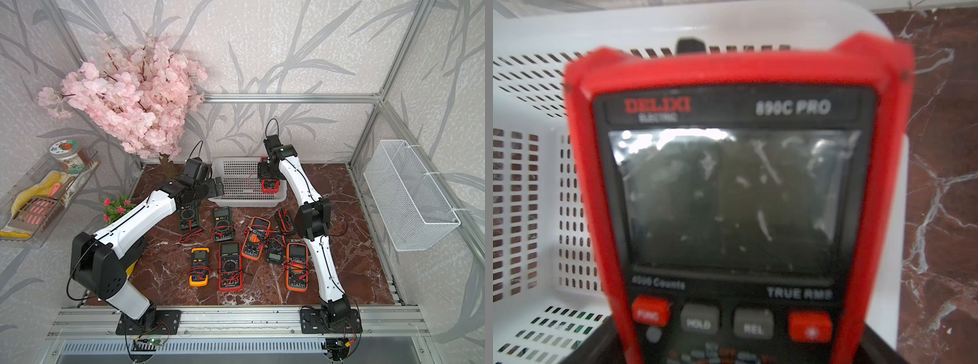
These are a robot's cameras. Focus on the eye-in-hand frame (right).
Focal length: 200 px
the spot at pixel (x=497, y=271) depth (from camera) ... 19 centimeters
d(the spot at pixel (x=922, y=56), the white perforated basket at (x=511, y=95)) ... 38 centimeters
depth reading for the white perforated basket at (x=511, y=95) ... 18 centimeters
